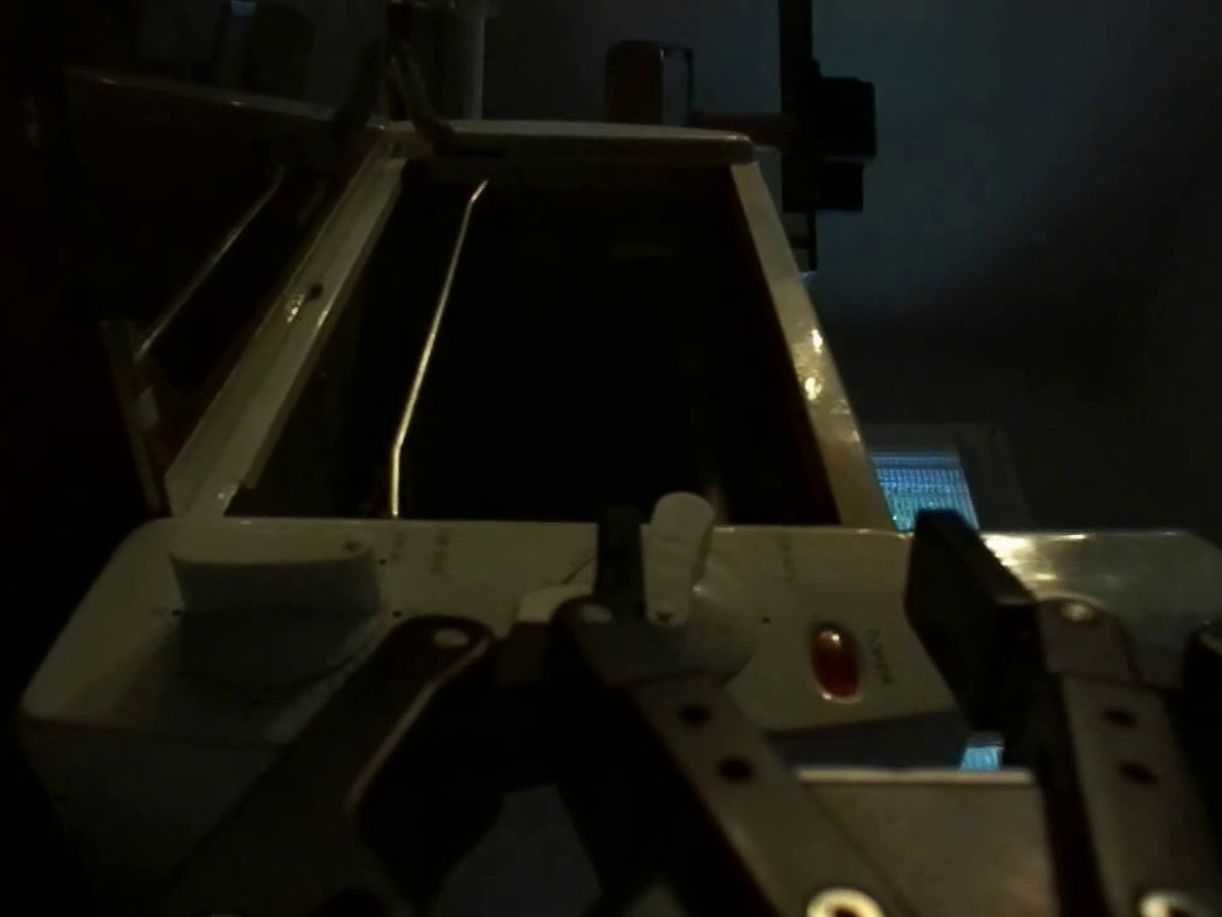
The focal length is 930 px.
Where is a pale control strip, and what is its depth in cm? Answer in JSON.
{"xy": [476, 562], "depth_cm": 20.1}
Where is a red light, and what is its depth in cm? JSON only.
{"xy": [835, 664], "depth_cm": 18.2}
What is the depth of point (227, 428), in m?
0.24
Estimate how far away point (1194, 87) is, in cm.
219.7
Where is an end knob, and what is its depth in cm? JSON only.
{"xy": [273, 580], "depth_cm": 17.7}
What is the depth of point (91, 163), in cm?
22.9
